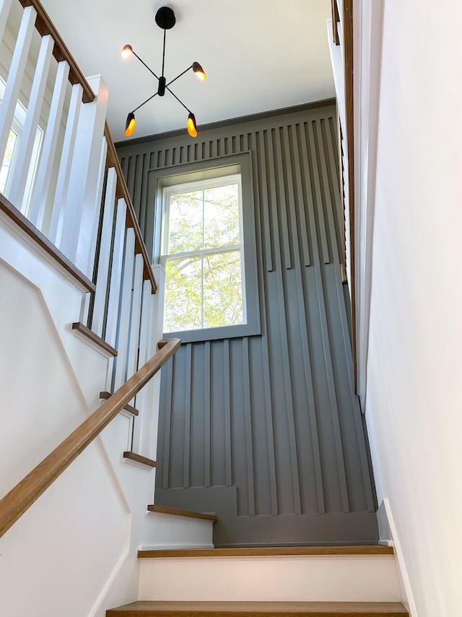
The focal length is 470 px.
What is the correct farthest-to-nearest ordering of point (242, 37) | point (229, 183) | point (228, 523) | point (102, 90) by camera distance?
point (229, 183) → point (242, 37) → point (228, 523) → point (102, 90)

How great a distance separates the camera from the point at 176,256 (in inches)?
164

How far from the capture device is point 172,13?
3.50 m

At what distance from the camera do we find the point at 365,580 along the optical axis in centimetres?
175

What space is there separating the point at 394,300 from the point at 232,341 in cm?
257

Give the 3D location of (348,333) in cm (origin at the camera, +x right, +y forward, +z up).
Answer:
(85, 340, -18)

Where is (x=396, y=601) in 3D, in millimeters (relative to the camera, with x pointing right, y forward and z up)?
(594, 1680, -1049)

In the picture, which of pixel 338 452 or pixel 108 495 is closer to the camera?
pixel 108 495

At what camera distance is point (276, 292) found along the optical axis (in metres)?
3.70

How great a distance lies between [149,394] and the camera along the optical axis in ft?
7.45

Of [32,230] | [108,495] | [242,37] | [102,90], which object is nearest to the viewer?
[32,230]

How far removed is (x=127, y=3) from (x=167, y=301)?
2.28 metres

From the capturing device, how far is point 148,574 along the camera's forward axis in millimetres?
1877

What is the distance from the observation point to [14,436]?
4.23 ft

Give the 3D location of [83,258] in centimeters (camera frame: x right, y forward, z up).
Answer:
(-57, 182, 19)

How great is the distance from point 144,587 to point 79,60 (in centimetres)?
385

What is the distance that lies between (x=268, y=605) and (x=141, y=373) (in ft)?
3.15

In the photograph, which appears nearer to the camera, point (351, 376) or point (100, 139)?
point (100, 139)

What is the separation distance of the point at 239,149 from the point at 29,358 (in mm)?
3438

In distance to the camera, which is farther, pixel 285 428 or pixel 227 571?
pixel 285 428

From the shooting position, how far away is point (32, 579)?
1.27m

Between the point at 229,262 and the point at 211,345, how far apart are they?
82 centimetres

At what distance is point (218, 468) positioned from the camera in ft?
10.7
